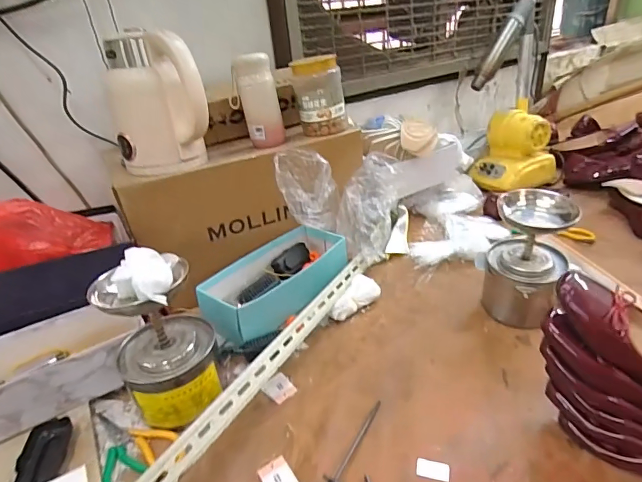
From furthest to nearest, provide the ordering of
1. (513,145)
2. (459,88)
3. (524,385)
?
(459,88)
(513,145)
(524,385)

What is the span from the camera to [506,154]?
1.270 meters

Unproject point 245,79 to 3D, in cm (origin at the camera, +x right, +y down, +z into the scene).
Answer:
(-14.1, -30.7, 82.7)

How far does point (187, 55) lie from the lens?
2.286 feet

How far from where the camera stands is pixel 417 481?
21.28 inches

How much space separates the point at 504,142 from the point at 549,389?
2.770 ft

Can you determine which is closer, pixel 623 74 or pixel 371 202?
pixel 371 202

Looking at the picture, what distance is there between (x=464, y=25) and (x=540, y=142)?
43.7 cm

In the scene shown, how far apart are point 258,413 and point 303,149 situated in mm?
494

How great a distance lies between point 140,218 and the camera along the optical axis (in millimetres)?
811

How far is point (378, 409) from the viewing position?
63.0 centimetres

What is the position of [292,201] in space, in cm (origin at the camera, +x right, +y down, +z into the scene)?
(-5.6, -7.9, 86.6)

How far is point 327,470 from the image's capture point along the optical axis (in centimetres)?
56.1

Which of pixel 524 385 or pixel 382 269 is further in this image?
pixel 382 269

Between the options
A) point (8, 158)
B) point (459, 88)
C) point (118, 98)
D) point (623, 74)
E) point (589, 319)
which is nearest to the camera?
point (589, 319)

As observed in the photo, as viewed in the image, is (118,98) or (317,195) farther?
(317,195)

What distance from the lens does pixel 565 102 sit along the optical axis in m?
1.631

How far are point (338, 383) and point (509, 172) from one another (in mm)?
856

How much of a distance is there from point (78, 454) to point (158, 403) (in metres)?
0.140

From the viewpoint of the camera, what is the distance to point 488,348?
27.99 inches

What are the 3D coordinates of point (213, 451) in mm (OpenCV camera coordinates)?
(-148, 291, 587)

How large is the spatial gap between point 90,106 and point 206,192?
0.297m

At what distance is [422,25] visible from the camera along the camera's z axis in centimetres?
119.4
